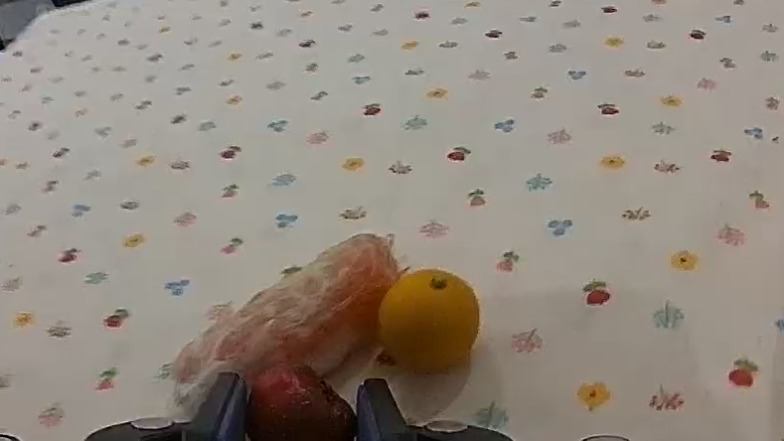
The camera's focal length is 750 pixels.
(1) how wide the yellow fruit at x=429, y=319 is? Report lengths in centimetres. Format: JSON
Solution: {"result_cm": 2.4}
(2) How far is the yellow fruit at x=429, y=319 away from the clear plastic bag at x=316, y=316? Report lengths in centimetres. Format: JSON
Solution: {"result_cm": 2.7}
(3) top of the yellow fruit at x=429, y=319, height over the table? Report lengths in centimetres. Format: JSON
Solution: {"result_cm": 2.1}
